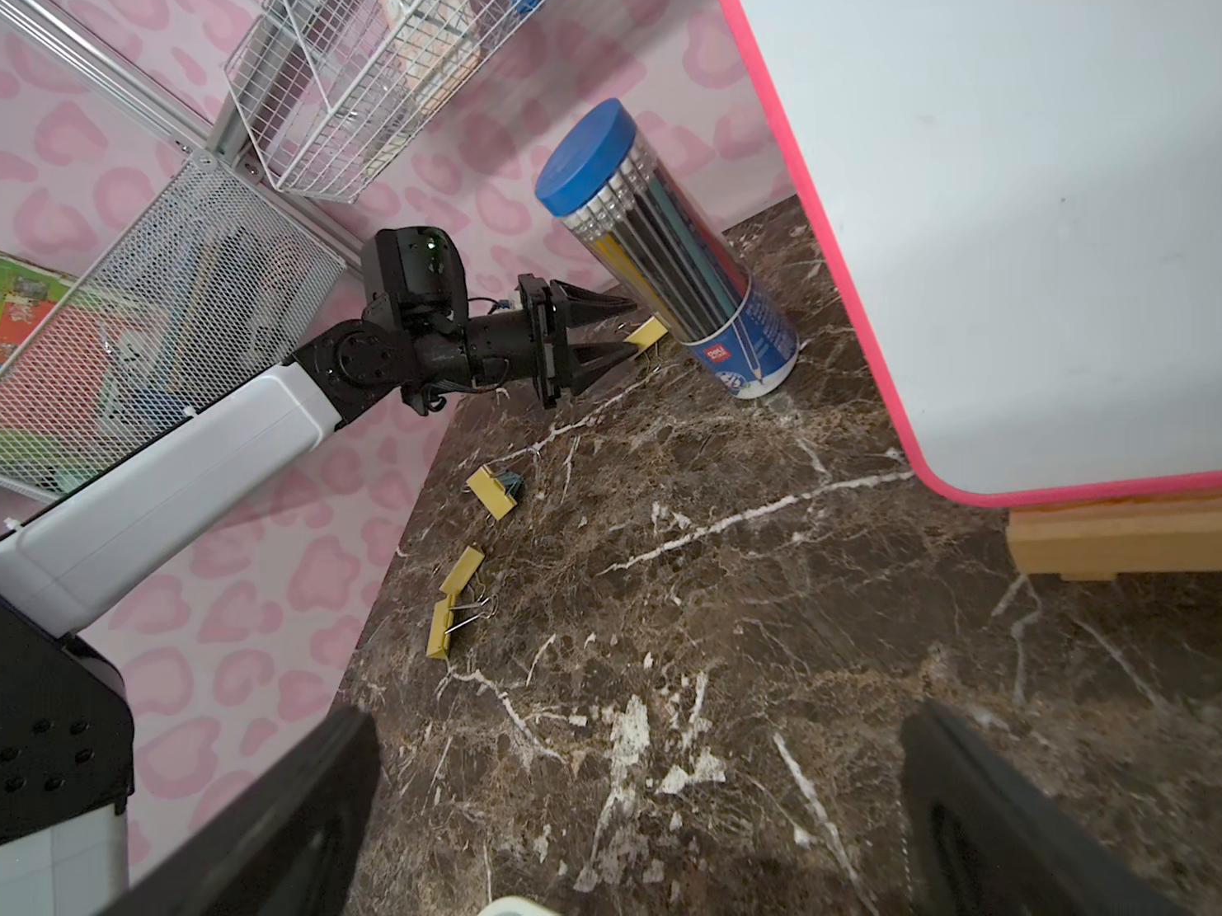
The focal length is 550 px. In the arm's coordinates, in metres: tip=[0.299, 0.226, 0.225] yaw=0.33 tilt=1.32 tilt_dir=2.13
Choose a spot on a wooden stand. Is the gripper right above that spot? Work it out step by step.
Wooden stand: pixel (1215, 539)
Spot straight below the gripper: (1006, 885)
Error right in the picture ≈ 0.108 m
Error up in the picture ≈ 0.068 m
Picture right, in the arm's axes = (cos(yaw), sin(yaw)) = (cos(0.33), sin(0.33)) = (0.946, 0.324)
Picture up, in the arm's axes = (-sin(yaw), cos(yaw)) = (-0.324, 0.946)
Move = error right * picture right + error up * picture up = 0.108 * (0.946, 0.324) + 0.068 * (-0.324, 0.946) = (0.080, 0.099) m
New position = tip + move = (0.299, 0.226) + (0.080, 0.099) = (0.379, 0.325) m
Distance to move = sqrt(0.080^2 + 0.099^2) = 0.127 m
Lined up (within 0.02 m)? 0.127 >= 0.02, so no
